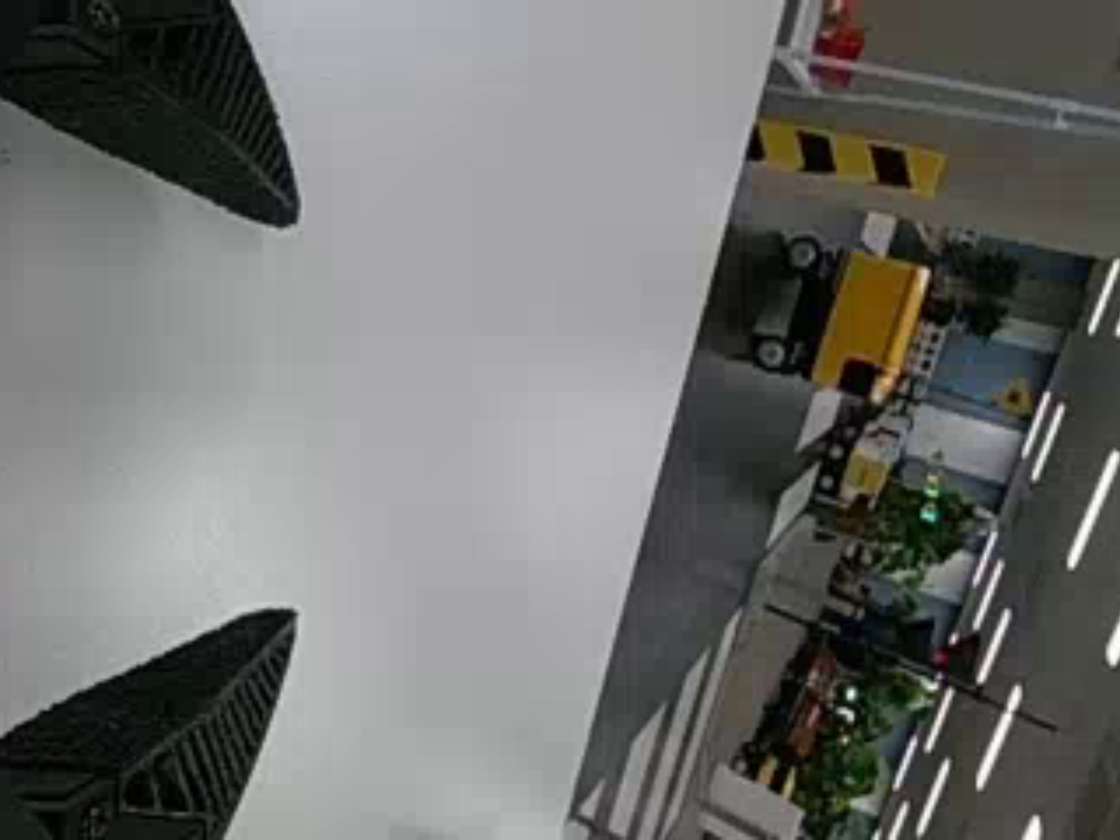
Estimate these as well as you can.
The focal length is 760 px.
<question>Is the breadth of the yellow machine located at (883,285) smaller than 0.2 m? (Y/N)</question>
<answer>N</answer>
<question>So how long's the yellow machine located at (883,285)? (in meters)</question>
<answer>0.68 m</answer>
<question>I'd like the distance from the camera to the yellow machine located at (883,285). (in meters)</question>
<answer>3.79 m</answer>
